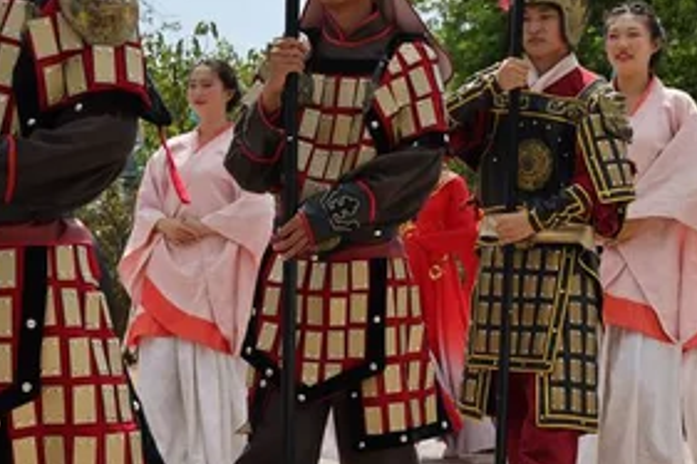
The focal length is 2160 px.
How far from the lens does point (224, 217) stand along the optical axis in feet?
28.8

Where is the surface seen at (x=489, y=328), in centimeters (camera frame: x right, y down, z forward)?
(44, 30, 672)

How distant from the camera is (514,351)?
6688mm

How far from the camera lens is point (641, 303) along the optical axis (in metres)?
7.59

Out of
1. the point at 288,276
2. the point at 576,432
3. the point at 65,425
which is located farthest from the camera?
the point at 576,432

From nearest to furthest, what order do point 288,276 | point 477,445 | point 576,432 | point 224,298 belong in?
1. point 288,276
2. point 576,432
3. point 224,298
4. point 477,445

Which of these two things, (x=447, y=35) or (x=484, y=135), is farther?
(x=447, y=35)

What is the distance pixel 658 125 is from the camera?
306 inches

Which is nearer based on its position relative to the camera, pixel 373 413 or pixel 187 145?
pixel 373 413

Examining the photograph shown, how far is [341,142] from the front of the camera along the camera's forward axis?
5.51 m

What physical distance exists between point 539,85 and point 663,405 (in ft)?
4.68

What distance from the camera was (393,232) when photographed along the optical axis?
18.3 feet

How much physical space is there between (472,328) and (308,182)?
4.74 ft

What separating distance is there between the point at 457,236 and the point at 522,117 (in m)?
4.23

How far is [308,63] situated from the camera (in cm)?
557

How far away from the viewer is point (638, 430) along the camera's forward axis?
749 centimetres

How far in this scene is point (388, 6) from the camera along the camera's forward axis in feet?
18.5

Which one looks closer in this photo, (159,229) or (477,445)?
(159,229)

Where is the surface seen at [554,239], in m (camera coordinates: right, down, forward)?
(0.64, 0.02, 6.69)

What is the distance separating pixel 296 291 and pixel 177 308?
3.50 m

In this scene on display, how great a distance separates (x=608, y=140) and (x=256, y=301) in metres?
1.59

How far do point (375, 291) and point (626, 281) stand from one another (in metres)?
2.35

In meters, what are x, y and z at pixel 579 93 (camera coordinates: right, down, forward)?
(0.72, -0.43, 6.73)
